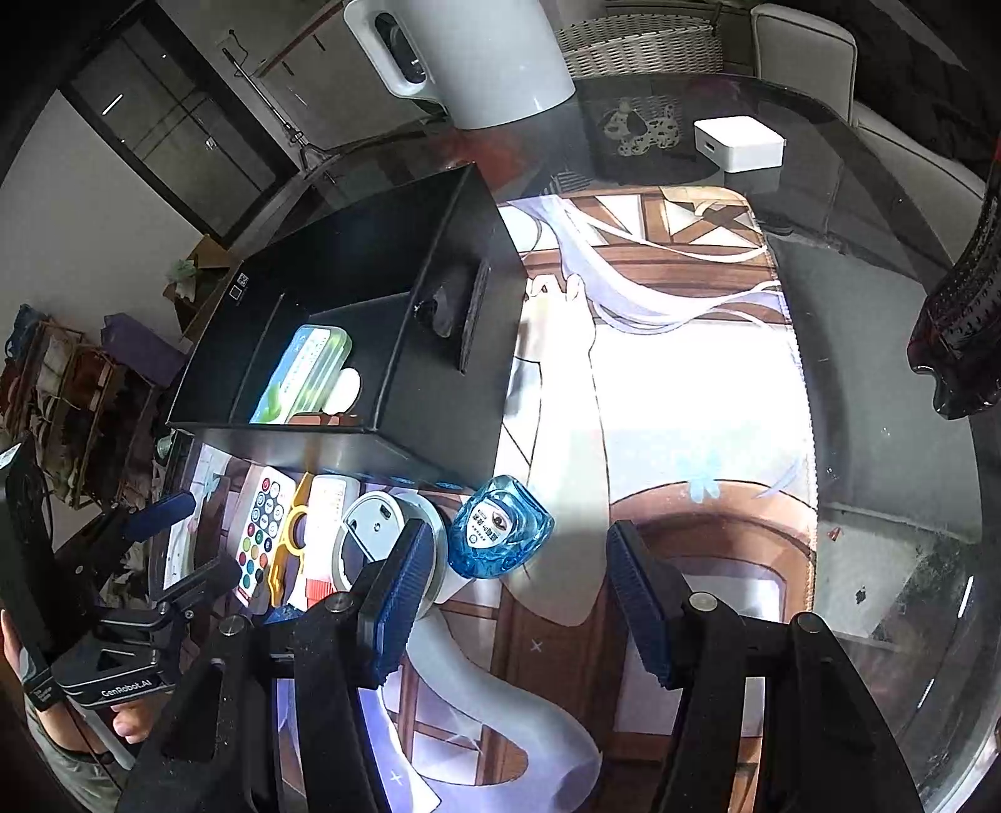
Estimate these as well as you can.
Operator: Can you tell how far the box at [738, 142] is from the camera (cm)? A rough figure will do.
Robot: Around 16 cm.
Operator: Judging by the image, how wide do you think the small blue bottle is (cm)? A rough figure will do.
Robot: It measures about 4 cm.
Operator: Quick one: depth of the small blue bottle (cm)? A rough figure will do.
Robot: It's about 13 cm away.
